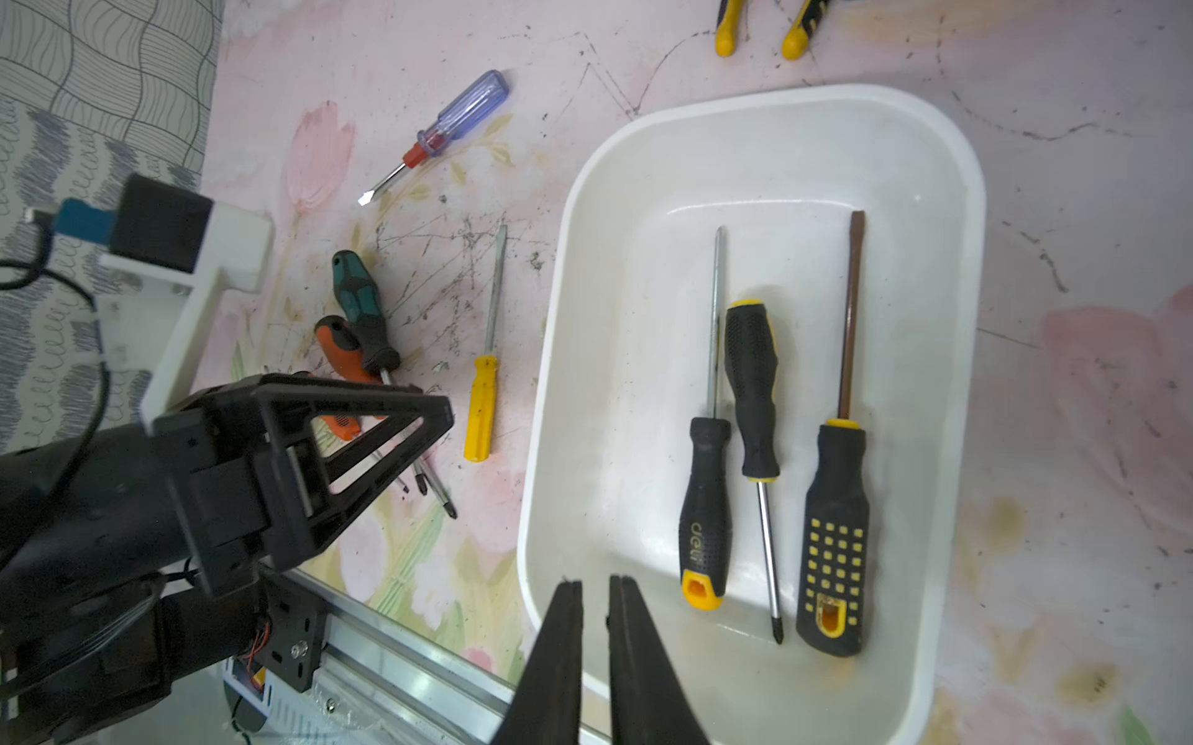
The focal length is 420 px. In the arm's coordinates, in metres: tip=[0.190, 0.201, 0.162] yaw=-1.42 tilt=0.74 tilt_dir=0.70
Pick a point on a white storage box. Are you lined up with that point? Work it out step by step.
White storage box: at (561, 290)
Going straight down, the gripper lands at: (702, 511)
Gap right in the image ~ -0.059 m
Gap up in the image ~ 0.101 m
Image right, in the arm's axes = (cos(yaw), sin(yaw)) = (cos(-1.42), sin(-1.42)) = (0.150, -0.989)
Image up, in the arm's axes = (-sin(yaw), cos(yaw)) = (0.989, 0.150)
Move = gap right * image right + gap up * image up = -0.059 * (0.150, -0.989) + 0.101 * (0.989, 0.150) = (0.091, 0.074) m
Goal = tip + move = (0.190, 0.201) + (0.091, 0.074) = (0.281, 0.275) m
Length of the move = sqrt(0.091**2 + 0.074**2) = 0.117 m
Lined up (within 0.02 m)? 0.117 >= 0.02, so no
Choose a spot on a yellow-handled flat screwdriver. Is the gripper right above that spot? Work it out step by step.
Yellow-handled flat screwdriver: at (480, 413)
Going straight down, the gripper lands at: (702, 511)
Gap right in the image ~ -0.151 m
Gap up in the image ~ 0.047 m
Image right, in the arm's axes = (cos(yaw), sin(yaw)) = (cos(-1.42), sin(-1.42)) = (0.150, -0.989)
Image up, in the arm's axes = (-sin(yaw), cos(yaw)) = (0.989, 0.150)
Move = gap right * image right + gap up * image up = -0.151 * (0.150, -0.989) + 0.047 * (0.989, 0.150) = (0.024, 0.156) m
Goal = tip + move = (0.190, 0.201) + (0.024, 0.156) = (0.214, 0.357) m
Length of the move = sqrt(0.024**2 + 0.156**2) = 0.158 m
Lined up (within 0.02 m)? 0.158 >= 0.02, so no
